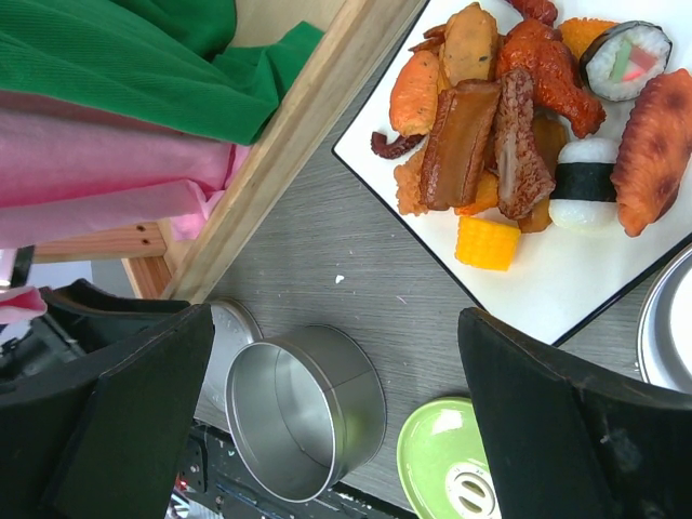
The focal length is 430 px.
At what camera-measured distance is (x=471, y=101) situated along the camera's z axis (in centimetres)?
22.3

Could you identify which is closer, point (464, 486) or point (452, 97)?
point (452, 97)

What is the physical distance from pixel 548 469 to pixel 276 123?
307 millimetres

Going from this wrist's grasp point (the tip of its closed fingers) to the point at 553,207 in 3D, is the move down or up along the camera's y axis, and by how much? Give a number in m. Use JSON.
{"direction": "up", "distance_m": 0.048}

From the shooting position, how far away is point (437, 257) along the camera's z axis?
11.52 inches

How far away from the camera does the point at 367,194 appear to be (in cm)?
34.8

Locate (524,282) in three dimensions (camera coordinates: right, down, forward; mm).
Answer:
(111, 11, 255)

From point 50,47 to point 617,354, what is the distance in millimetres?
337

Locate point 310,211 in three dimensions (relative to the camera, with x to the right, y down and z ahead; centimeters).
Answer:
(-2.7, -4.9, 39.2)

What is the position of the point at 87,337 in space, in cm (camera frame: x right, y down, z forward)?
(-21.0, 6.1, 34.9)

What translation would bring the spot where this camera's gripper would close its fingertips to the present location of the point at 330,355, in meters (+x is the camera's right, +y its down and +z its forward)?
(-0.006, 0.055, 0.193)

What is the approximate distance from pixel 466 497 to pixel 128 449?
273 millimetres

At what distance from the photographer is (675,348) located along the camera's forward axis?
217mm

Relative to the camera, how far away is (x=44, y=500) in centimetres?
7.0

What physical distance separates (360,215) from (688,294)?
0.220 m

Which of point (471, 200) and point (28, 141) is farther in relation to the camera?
point (28, 141)

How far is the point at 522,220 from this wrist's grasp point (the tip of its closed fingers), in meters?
0.154

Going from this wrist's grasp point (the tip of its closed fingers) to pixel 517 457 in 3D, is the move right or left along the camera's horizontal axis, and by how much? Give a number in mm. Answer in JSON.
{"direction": "right", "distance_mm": 45}

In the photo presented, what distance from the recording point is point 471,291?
0.906ft

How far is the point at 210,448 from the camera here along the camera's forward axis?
53.5 cm

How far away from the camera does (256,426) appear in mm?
402

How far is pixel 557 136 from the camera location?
0.776 ft

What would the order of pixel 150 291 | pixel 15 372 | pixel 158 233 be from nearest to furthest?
pixel 15 372 < pixel 150 291 < pixel 158 233

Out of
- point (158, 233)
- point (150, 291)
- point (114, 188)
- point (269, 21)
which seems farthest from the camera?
point (158, 233)

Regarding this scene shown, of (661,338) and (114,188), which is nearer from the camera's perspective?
(661,338)

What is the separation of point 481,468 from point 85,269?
759 mm

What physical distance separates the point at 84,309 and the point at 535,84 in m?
0.360
